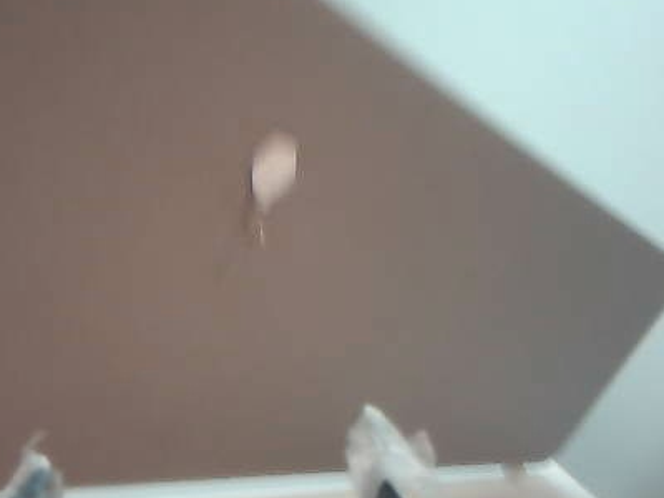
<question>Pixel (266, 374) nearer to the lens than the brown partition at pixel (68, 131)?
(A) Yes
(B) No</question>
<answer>(B) No</answer>
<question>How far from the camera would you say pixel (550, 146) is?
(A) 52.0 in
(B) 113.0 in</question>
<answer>(A) 52.0 in</answer>
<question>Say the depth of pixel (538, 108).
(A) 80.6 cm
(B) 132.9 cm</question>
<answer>(B) 132.9 cm</answer>
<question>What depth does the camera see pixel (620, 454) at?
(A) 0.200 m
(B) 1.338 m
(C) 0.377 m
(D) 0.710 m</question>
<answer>(B) 1.338 m</answer>
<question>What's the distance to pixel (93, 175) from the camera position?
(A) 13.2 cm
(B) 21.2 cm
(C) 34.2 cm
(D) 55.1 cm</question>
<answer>(C) 34.2 cm</answer>
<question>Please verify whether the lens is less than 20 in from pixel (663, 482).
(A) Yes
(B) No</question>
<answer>(B) No</answer>
